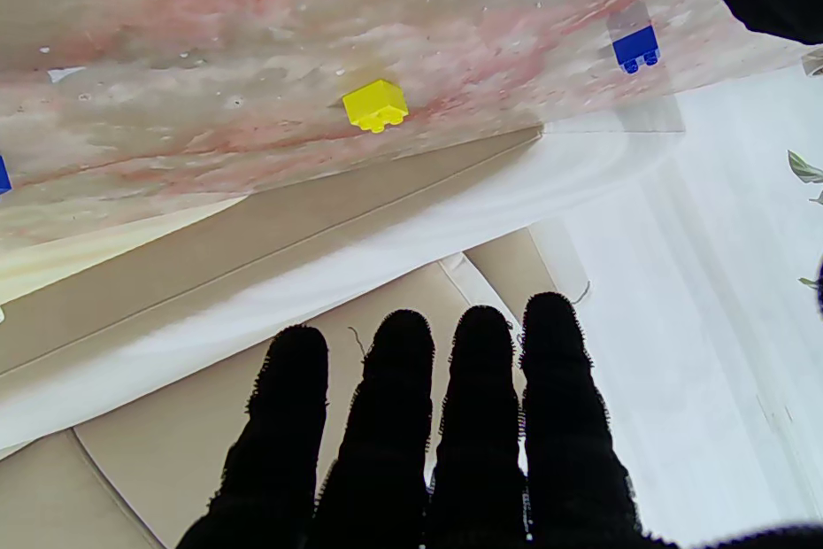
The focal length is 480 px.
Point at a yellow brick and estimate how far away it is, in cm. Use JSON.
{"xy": [376, 103], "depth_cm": 32.9}
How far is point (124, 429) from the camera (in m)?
0.441
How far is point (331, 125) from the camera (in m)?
0.371
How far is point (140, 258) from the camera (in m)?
0.461
